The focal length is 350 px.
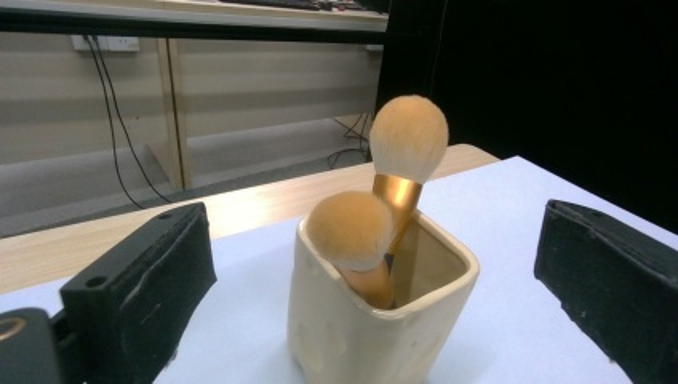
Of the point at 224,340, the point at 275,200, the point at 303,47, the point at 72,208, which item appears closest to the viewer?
the point at 224,340

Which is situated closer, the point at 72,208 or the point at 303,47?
the point at 72,208

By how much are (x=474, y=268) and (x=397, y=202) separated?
5.4cm

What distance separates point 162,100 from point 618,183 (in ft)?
4.792

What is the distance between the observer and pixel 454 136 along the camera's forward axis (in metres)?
1.371

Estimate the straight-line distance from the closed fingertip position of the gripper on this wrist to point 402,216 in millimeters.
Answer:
95

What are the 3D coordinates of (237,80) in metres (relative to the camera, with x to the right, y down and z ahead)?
(-0.409, -0.445, 1.385)

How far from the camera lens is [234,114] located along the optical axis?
4.758 feet

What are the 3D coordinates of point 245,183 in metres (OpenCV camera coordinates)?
(-0.440, -0.042, 1.620)

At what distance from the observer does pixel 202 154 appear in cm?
156.8

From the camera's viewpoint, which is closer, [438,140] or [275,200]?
[438,140]

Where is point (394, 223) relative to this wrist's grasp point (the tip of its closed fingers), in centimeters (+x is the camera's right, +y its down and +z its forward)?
(2.2, 1.1, 9.0)

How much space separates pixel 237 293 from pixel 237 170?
1466 mm

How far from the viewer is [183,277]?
0.077 metres

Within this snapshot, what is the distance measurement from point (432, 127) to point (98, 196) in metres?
1.491

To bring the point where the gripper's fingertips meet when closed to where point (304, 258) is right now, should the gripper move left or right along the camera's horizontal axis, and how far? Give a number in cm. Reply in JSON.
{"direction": "left", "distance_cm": 2.8}

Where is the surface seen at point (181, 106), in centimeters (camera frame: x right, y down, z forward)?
(-59.6, -32.3, 130.3)

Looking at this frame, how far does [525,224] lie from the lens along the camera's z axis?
427mm

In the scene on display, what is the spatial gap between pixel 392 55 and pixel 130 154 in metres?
1.059

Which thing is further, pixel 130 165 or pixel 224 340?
pixel 130 165

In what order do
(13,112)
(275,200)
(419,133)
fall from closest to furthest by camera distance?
(419,133)
(275,200)
(13,112)

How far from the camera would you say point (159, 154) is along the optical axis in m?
1.444

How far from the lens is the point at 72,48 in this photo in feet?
3.316

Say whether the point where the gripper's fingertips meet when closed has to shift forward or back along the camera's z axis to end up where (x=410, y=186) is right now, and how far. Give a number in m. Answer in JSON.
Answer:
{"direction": "forward", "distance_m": 0.091}

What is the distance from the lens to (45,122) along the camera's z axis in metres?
1.058

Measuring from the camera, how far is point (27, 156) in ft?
3.520

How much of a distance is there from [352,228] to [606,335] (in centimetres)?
7.0
